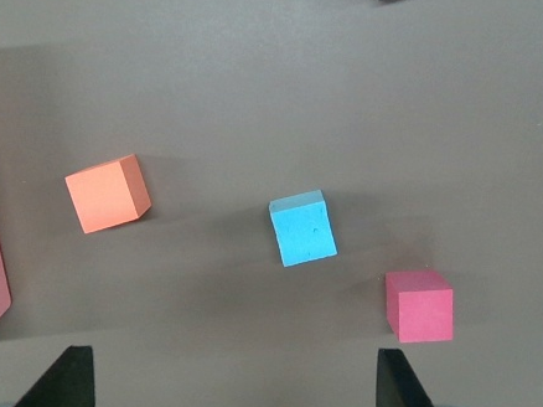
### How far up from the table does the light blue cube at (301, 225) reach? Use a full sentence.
In this pose, the height of the light blue cube at (301, 225) is 6.2 cm.

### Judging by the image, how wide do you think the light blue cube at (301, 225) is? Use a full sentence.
The light blue cube at (301, 225) is roughly 5.6 cm across.

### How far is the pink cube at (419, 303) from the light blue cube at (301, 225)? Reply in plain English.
Straight-line distance, the pink cube at (419, 303) to the light blue cube at (301, 225): 15.4 cm.

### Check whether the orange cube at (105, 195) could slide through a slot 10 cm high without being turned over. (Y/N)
Y

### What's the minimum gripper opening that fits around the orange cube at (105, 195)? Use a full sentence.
Width-wise, the orange cube at (105, 195) comes in at 7.6 cm.

